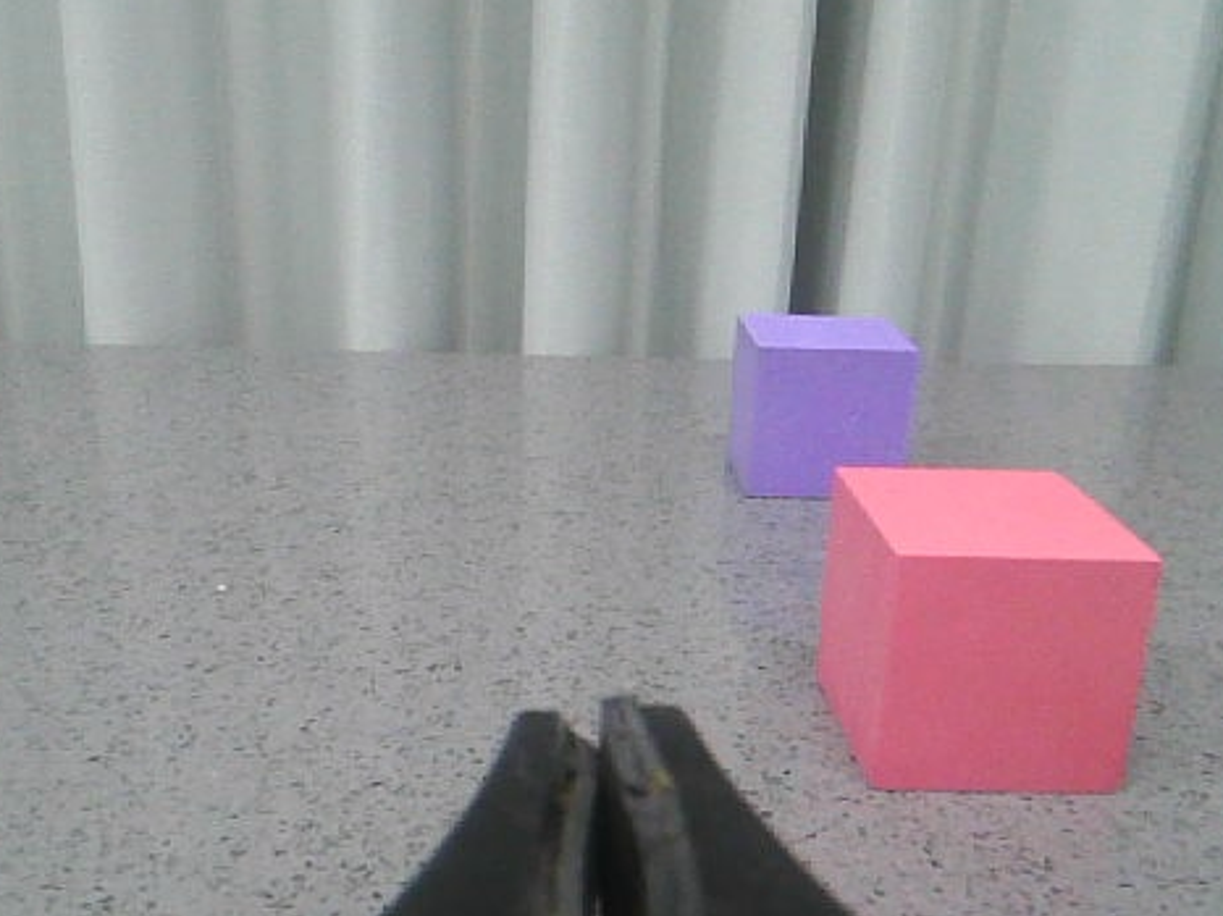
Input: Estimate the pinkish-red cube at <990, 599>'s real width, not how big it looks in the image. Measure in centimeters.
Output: 8.2 cm
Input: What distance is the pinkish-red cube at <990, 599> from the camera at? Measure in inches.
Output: 11.4 in
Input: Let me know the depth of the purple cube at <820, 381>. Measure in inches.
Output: 19.0 in
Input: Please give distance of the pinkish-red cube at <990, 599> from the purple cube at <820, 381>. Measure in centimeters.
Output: 20.5 cm
